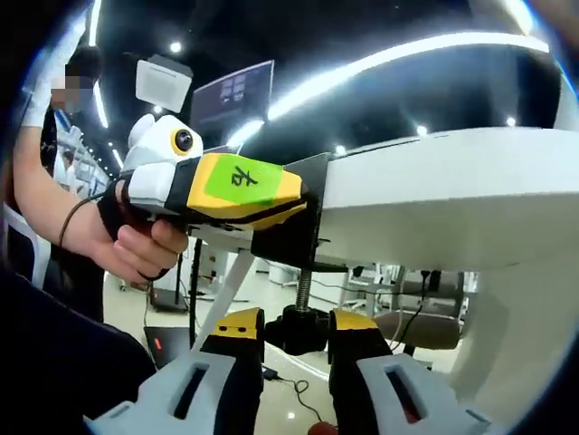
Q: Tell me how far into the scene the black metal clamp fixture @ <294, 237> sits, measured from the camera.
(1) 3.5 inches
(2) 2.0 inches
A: (1) 3.5 inches
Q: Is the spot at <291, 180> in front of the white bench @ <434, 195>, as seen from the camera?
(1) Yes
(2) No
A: (2) No
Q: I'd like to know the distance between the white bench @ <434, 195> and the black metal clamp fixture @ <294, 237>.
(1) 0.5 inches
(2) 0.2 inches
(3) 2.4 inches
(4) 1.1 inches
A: (3) 2.4 inches
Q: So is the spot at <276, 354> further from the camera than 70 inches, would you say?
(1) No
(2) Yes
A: (1) No
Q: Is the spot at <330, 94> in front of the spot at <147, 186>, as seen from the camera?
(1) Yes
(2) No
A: (2) No
